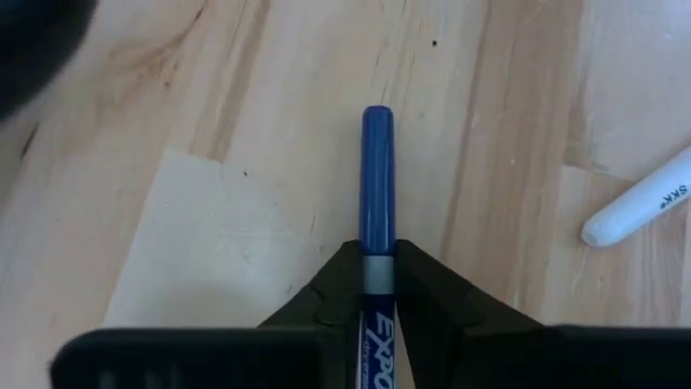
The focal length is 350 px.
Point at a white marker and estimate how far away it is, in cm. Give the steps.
Pixel: (648, 205)
Edge pixels: (632, 187), (654, 218)
Span in pixels = sqrt((654 - 632)**2 + (218 - 187)**2) = 38 px
Physical span ~ 1.1 cm
Distance = focal length * physical span / span in pixels = 350 * 1.1 / 38 = 10.1 cm
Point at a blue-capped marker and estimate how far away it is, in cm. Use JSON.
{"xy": [377, 184], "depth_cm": 10.1}
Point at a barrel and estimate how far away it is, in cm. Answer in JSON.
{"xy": [377, 273], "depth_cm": 9.6}
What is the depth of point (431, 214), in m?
0.11
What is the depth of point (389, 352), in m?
0.09
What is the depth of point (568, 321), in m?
0.10
